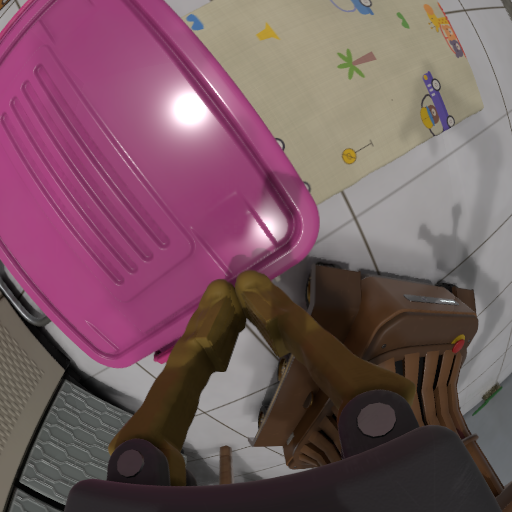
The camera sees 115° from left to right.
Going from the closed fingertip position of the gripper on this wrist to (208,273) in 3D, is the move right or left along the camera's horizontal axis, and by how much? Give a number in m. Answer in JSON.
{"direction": "left", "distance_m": 0.029}

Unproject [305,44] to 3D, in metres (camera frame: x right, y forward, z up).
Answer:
(0.072, 0.276, 0.307)

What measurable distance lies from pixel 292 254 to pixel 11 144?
0.856 feet

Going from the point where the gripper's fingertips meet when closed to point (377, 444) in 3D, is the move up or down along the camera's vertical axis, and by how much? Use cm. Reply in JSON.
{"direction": "down", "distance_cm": 1.8}

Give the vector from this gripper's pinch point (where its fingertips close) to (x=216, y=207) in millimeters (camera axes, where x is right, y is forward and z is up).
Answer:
(-20, 42, 56)

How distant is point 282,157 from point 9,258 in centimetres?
27.1

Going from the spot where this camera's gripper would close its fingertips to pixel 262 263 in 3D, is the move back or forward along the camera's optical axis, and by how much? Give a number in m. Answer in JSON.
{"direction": "forward", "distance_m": 0.063}

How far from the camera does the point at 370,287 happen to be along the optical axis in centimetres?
39.6

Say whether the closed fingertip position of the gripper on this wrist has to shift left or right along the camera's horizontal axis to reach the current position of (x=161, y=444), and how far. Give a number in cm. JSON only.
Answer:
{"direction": "left", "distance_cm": 2.0}

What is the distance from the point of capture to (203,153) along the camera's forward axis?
0.525ft

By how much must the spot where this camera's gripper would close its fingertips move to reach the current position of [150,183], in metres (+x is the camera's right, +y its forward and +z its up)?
(-0.066, 0.030, 0.072)

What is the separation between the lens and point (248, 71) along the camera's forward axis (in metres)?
0.29

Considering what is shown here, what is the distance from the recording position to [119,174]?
15.6 cm

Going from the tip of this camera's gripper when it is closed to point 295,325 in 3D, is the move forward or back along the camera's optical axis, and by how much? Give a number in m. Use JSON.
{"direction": "back", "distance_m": 0.047}

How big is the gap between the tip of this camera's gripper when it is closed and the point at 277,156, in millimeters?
96

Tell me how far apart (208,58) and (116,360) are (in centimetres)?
28.1

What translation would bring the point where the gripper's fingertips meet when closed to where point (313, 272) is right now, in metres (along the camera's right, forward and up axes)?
(0.098, 0.256, -0.004)

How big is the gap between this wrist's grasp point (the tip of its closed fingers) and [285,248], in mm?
72

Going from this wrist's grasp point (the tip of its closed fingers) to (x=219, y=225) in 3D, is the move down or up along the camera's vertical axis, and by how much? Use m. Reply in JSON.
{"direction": "up", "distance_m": 0.044}

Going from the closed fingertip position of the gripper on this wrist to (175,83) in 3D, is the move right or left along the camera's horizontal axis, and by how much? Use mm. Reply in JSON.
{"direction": "left", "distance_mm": 46}
